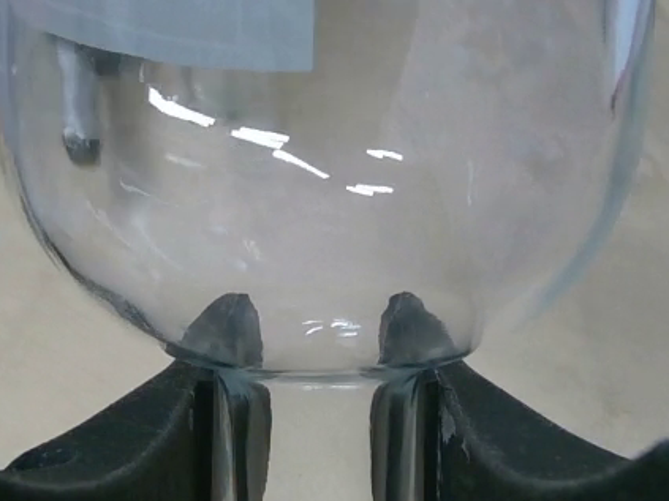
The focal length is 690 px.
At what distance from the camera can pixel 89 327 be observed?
1.207ft

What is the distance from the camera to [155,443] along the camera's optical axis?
78 mm

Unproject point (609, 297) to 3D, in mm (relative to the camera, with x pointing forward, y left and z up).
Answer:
(316, -126, -22)

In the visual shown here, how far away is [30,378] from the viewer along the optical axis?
37.0 cm

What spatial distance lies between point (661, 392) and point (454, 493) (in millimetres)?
263

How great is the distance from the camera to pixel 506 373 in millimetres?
320

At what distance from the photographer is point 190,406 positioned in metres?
0.093

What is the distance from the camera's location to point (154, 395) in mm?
98

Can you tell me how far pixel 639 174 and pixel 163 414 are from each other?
289mm

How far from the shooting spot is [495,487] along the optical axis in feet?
0.202

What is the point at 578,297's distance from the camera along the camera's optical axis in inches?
12.53

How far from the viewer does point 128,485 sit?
6.1 centimetres

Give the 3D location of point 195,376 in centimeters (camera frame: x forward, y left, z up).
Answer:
(10.5, 2.1, -1.9)

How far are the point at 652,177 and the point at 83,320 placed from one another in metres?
0.297

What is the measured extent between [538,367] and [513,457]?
0.257 metres

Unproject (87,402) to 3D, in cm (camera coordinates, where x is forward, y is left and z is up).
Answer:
(36.2, 13.1, -8.1)
